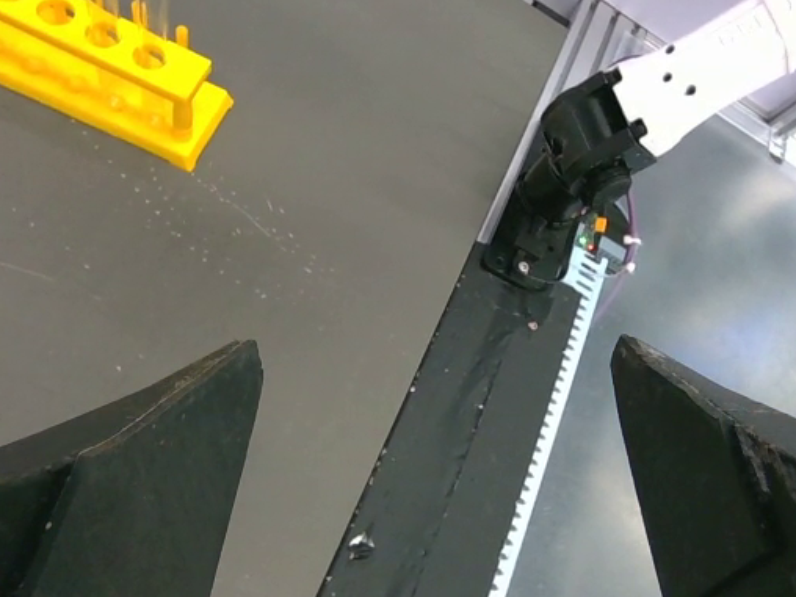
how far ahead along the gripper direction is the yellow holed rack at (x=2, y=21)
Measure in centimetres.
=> About 29.6 centimetres
